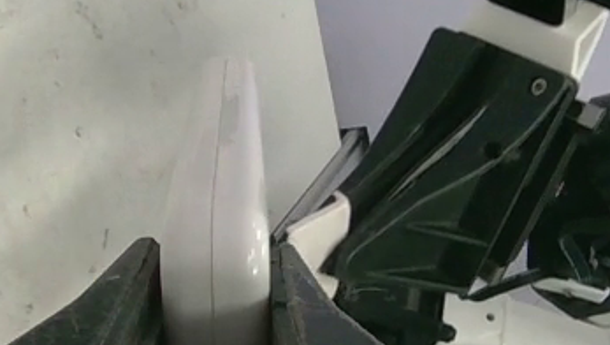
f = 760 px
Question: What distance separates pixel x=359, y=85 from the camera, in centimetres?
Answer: ~86 cm

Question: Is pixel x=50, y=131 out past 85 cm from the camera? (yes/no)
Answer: no

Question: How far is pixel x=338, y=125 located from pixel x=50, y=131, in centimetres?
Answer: ~46 cm

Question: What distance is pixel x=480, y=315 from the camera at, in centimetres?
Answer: ~55 cm

